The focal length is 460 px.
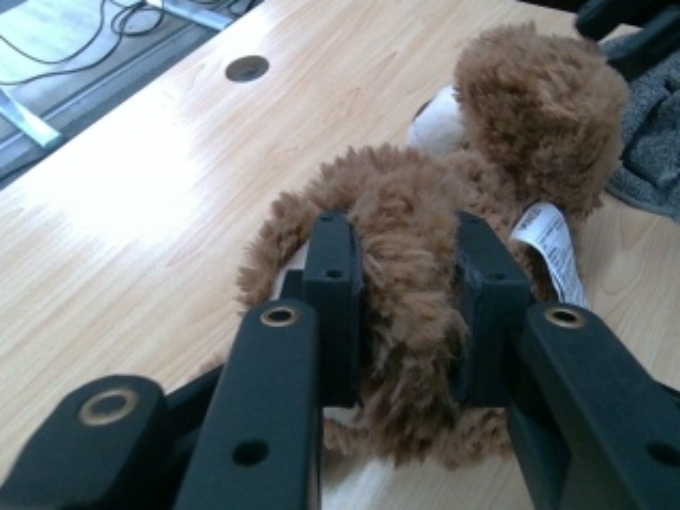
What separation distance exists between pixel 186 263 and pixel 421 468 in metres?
0.23

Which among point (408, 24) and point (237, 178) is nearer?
point (237, 178)

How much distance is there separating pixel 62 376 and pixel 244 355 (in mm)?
321

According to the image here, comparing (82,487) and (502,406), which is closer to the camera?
(82,487)

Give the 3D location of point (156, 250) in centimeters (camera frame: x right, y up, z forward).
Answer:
(-14.7, 0.3, 38.1)

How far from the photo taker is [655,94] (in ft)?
1.12

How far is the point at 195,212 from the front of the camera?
0.40 m

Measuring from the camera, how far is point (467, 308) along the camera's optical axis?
0.09 m

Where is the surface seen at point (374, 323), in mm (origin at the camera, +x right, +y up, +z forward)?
(7, -14, 94)

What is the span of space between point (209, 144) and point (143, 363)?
219 mm

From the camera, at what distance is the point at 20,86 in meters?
1.70

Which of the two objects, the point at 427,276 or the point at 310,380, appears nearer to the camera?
the point at 310,380

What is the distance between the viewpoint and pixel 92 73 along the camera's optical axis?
1.70 metres

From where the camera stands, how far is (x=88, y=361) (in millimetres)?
331

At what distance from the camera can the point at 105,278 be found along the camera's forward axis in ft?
1.22

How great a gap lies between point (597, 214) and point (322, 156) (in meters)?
0.23

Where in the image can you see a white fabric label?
(551, 248)

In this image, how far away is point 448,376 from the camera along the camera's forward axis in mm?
92
